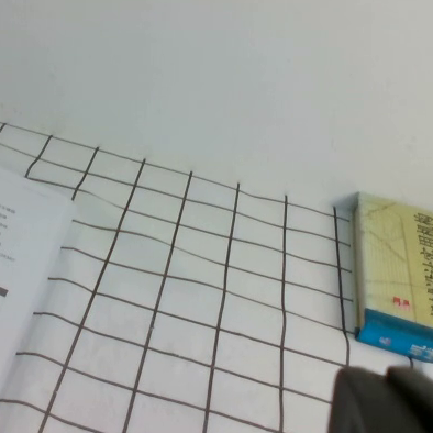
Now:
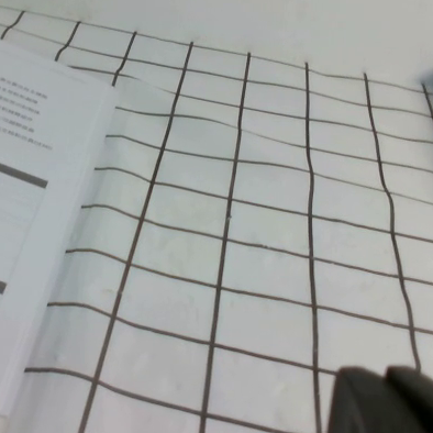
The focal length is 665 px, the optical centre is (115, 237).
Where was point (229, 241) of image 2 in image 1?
[149, 349]
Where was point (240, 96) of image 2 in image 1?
[178, 213]
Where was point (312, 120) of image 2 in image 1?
[234, 239]
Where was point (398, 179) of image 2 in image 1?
[295, 299]
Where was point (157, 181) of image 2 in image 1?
[98, 292]
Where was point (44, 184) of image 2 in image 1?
[5, 293]
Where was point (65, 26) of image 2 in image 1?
[38, 140]
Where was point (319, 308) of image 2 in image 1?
[210, 412]
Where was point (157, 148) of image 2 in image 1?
[102, 261]
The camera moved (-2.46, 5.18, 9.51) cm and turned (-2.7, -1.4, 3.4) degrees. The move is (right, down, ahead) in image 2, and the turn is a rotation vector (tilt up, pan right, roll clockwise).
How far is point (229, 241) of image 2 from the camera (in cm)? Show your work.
Same point in image 1: (149, 349)
Lens distortion: small
Without the rotation = (149, 349) rotated by (2.7, 1.4, -3.4) degrees = (171, 315)
Disparity in y = 315 - 241 = 74 px
Pixels from centre = 315 - 237 = 78 px
Depth = (focal length × move down - pixels from centre × move ahead) / disparity = (665 × 5.18 - 78 × 9.51) / 74 = (3444.7 - 741.78) / 74 = 2702.92 / 74 = 36.5 cm
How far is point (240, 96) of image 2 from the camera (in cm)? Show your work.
Same point in image 1: (178, 213)
Lens distortion: small
Without the rotation = (178, 213) rotated by (2.7, 1.4, -3.4) degrees = (192, 177)
Disparity in y = 177 - 96 = 81 px
Pixels from centre = 177 - 237 = -60 px
Depth = (focal length × move down - pixels from centre × move ahead) / disparity = (665 × 5.18 - (-60) × 9.51) / 81 = (3444.7 - (-570.6)) / 81 = 4015.3 / 81 = 49.6 cm
